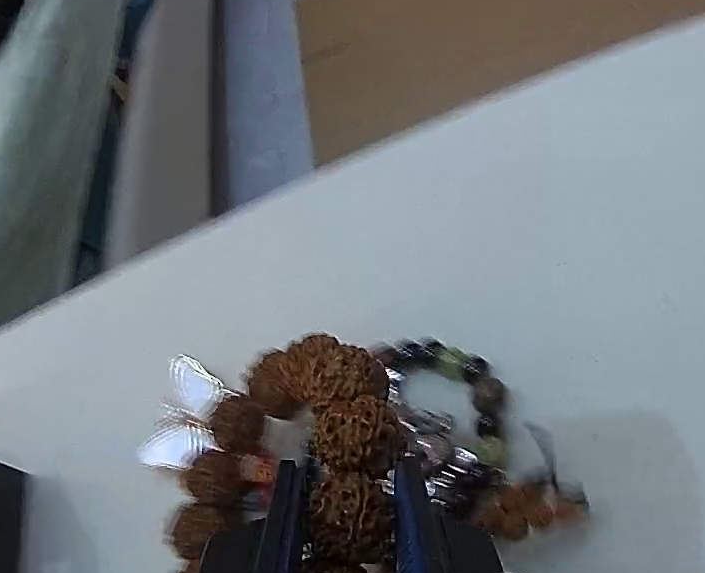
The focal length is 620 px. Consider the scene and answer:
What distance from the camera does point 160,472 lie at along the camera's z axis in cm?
20.4

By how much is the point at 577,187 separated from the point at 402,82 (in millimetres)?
812

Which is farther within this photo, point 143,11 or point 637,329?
point 143,11

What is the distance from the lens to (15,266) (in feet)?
1.441

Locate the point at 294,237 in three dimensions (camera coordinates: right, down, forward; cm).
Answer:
(-2.2, -1.8, 22.9)

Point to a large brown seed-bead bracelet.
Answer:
(348, 433)

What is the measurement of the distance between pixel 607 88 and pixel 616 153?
30mm

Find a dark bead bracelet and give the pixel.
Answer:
(459, 371)

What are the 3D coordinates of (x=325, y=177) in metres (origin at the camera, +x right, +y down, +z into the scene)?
(-0.010, -0.043, 0.237)

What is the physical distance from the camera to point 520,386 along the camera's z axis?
16.4 centimetres

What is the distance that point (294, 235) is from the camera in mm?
230

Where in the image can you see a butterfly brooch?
[183, 398]

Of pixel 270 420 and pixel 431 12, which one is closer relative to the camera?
pixel 270 420

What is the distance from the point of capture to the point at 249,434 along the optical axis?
0.546ft

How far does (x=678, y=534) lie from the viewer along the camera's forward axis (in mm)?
126

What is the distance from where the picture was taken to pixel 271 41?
1183 millimetres

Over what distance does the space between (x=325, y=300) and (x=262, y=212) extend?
0.183ft

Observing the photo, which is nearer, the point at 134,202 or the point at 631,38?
the point at 134,202

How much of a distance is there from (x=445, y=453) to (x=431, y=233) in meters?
0.076

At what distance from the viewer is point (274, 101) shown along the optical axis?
3.507 ft
